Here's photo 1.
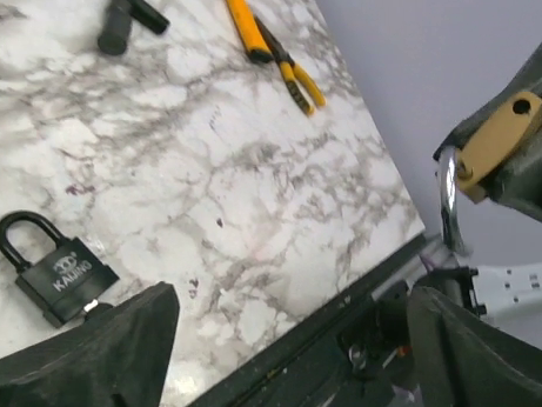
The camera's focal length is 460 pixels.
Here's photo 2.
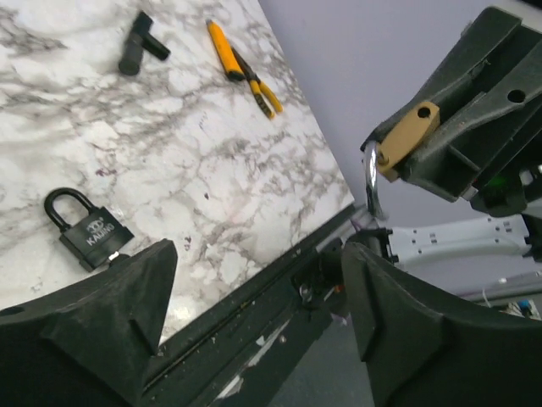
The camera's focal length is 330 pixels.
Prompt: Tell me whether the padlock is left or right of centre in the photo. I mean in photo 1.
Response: left

